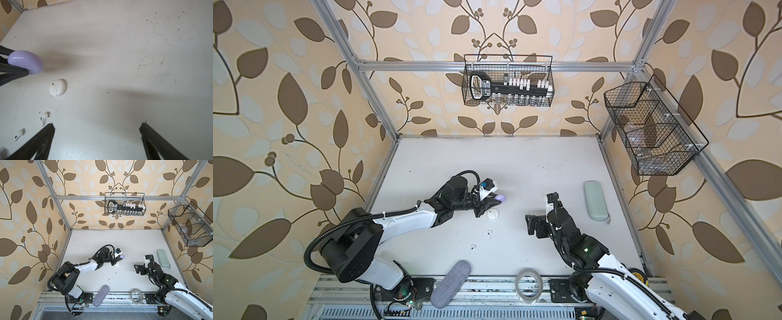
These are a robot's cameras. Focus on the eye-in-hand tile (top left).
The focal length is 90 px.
How much must you move, and which ways, to put your fingers on the shut lilac case at x=26, y=61? Approximately 4.2in to the left, 1.8in up and 3.0in forward.
side-to-side offset of the white case at x=57, y=88 from fingertips Probably 4.4in to the left.
How far forward along the gripper's axis does the white case at x=57, y=88 sit relative to the gripper's fingertips? 6.3in ahead.
